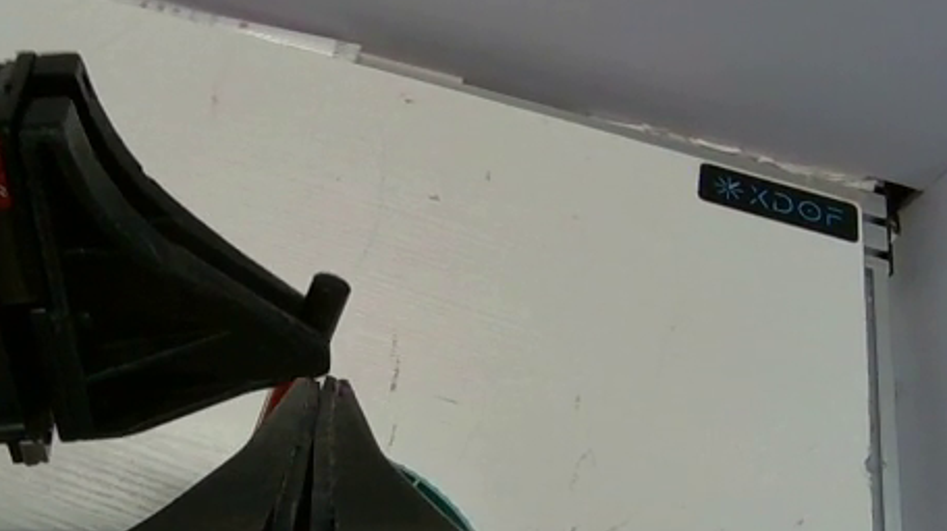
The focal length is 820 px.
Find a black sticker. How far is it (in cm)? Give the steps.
Position in the image: (744, 193)
Edge pixels: (701, 181), (857, 224)
Size in the image = √((857 - 701)² + (224 - 181)²) = 162 px
Real size ≈ 10.9 cm
Depth = focal length × real size / size in the image = 820 × 10.9 / 162 = 55.2 cm
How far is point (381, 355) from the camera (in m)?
0.473
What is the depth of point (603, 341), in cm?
48.9
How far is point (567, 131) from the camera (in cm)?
56.6
